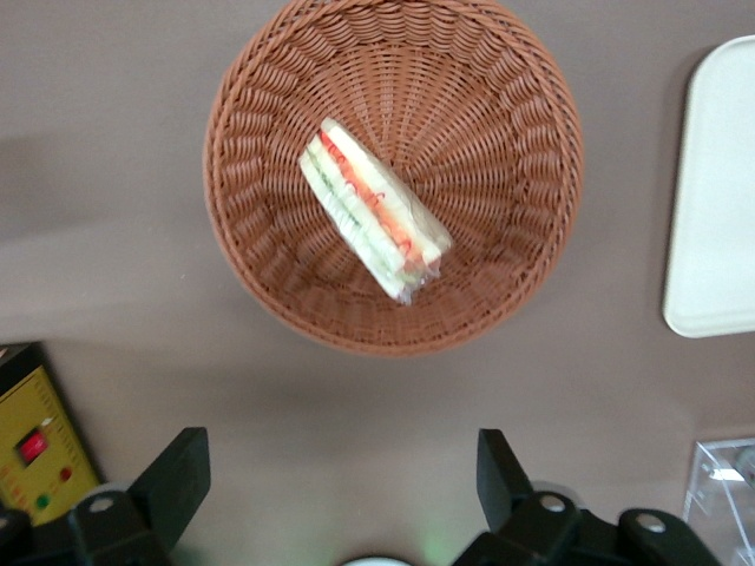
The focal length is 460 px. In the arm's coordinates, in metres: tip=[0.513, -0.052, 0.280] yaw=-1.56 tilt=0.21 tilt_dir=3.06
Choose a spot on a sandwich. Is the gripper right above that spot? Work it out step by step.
Sandwich: pixel (374, 212)
Spot straight below the gripper: (371, 235)
Gap right in the image ~ 0.005 m
Gap up in the image ~ 0.041 m
Image right, in the arm's axes = (cos(yaw), sin(yaw)) = (cos(-1.56), sin(-1.56)) = (0.011, -1.000)
Image up, in the arm's axes = (-sin(yaw), cos(yaw)) = (1.000, 0.011)
Move = gap right * image right + gap up * image up = 0.005 * (0.011, -1.000) + 0.041 * (1.000, 0.011) = (0.041, -0.005) m
Goal = tip + move = (0.513, -0.052) + (0.041, -0.005) = (0.554, -0.057) m
Length of the move = sqrt(0.041**2 + (-0.005)**2) = 0.041 m
Lined up (within 0.02 m)? 0.041 >= 0.02, so no
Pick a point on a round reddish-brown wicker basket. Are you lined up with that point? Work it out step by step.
Round reddish-brown wicker basket: pixel (260, 271)
Spot straight below the gripper: (371, 235)
Gap right in the image ~ -0.094 m
Gap up in the image ~ -0.020 m
Image right, in the arm's axes = (cos(yaw), sin(yaw)) = (cos(-1.56), sin(-1.56)) = (0.011, -1.000)
Image up, in the arm's axes = (-sin(yaw), cos(yaw)) = (1.000, 0.011)
Move = gap right * image right + gap up * image up = -0.094 * (0.011, -1.000) + (-0.020) * (1.000, 0.011) = (-0.021, 0.094) m
Goal = tip + move = (0.513, -0.052) + (-0.021, 0.094) = (0.492, 0.042) m
Length of the move = sqrt((-0.021)**2 + 0.094**2) = 0.096 m
Lined up (within 0.02 m)? 0.096 >= 0.02, so no
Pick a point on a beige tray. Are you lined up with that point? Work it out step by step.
Beige tray: pixel (715, 212)
Spot straight below the gripper: (371, 235)
Gap right in the image ~ 0.313 m
Gap up in the image ~ 0.020 m
Image right, in the arm's axes = (cos(yaw), sin(yaw)) = (cos(-1.56), sin(-1.56)) = (0.011, -1.000)
Image up, in the arm's axes = (-sin(yaw), cos(yaw)) = (1.000, 0.011)
Move = gap right * image right + gap up * image up = 0.313 * (0.011, -1.000) + 0.020 * (1.000, 0.011) = (0.023, -0.313) m
Goal = tip + move = (0.513, -0.052) + (0.023, -0.313) = (0.536, -0.365) m
Length of the move = sqrt(0.023**2 + (-0.313)**2) = 0.314 m
Lined up (within 0.02 m)? 0.314 >= 0.02, so no
